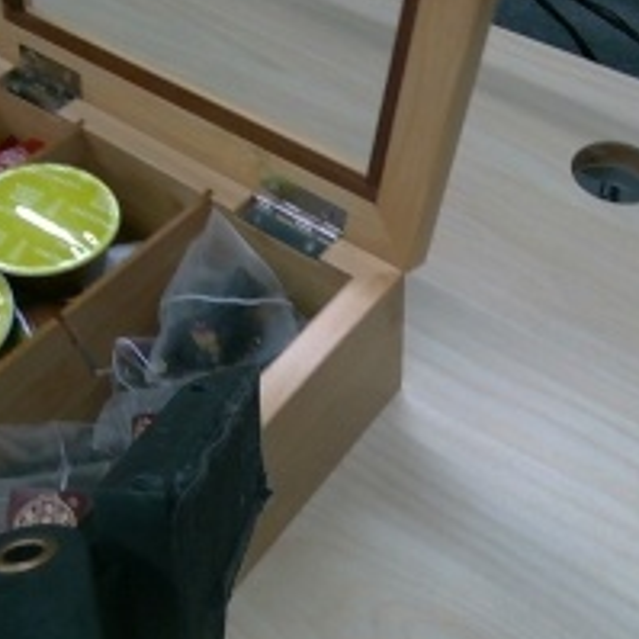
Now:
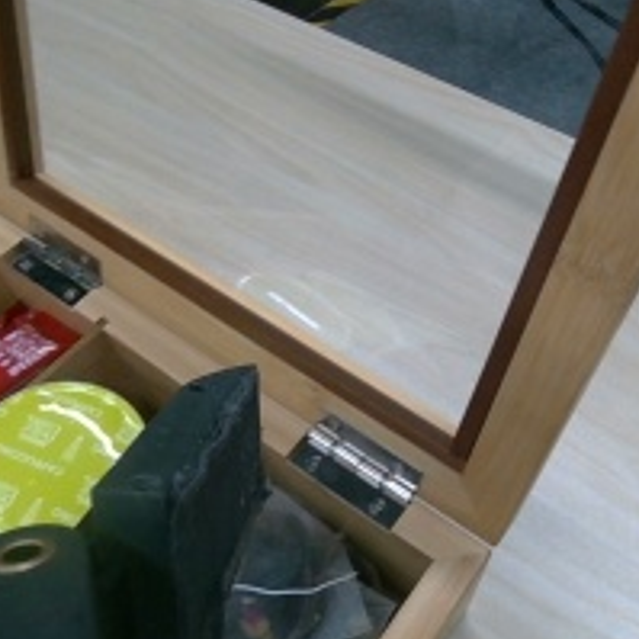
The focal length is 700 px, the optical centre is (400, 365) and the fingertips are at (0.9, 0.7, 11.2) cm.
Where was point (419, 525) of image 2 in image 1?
[342, 255]
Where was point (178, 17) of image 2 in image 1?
out of view
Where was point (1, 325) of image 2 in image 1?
out of view
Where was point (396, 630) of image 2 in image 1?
[318, 322]
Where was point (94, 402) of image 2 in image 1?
[73, 179]
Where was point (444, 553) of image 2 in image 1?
[362, 273]
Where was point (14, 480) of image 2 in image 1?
[4, 226]
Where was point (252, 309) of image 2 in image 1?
[205, 97]
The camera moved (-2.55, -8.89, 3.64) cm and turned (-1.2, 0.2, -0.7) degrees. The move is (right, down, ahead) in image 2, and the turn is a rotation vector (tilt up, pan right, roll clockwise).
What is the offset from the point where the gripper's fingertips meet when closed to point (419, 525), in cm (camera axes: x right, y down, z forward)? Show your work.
Same point in image 1: (342, 255)
Lens distortion: small
With the camera's turn undone = (342, 255) rotated by (1.2, -0.2, 0.7) degrees = (341, 239)
Disparity in y = 239 - 525 = -286 px
Pixels from centre = 239 - 365 = -126 px
Depth = (focal length * move down - pixels from centre * move ahead) / disparity = (700 * (-8.89) - (-126) * 3.64) / (-286) = (-6223 - (-458.64)) / (-286) = -5764.36 / (-286) = 20.2 cm
Right of the camera = (x - centre x) * depth / focal length = (419 - 400) * 20.2 / 700 = 0.5 cm
Down from the camera = (y - centre y) * depth / focal length = (525 - 365) * 20.2 / 700 = 4.6 cm
From the fingertips = (right, down, depth) - fingertips = (0.5, 4.6, 20.2) - (0.9, 0.7, 11.2) = (-0.4, 3.9, 9.0) cm
Would the fingertips close on that exact spot? no
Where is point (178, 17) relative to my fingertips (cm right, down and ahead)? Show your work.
Same point in image 1: out of view, so can't triangulate
Estimated depth ≈ 19.6 cm
Right of the camera = (x - centre x) * depth / focal length = (178 - 400) * 19.6 / 700 = -6.2 cm
Down from the camera = (y - centre y) * depth / focal length = (17 - 365) * 19.6 / 700 = -9.7 cm
From the fingertips = (right, down, depth) - fingertips = (-6.2, -9.7, 19.6) - (0.9, 0.7, 11.2) = (-7.1, -10.4, 8.4) cm
Would the fingertips close on that exact spot? no
